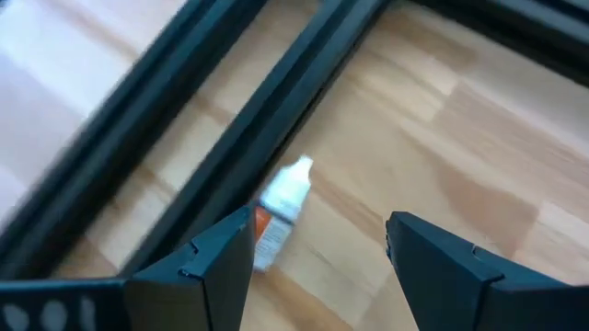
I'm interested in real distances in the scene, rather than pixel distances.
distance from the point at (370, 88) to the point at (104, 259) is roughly 161mm
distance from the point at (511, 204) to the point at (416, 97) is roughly 75mm
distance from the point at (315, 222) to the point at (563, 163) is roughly 138mm
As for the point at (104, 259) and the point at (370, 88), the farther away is the point at (370, 88).
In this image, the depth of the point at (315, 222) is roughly 149mm.
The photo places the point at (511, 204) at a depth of 155mm.
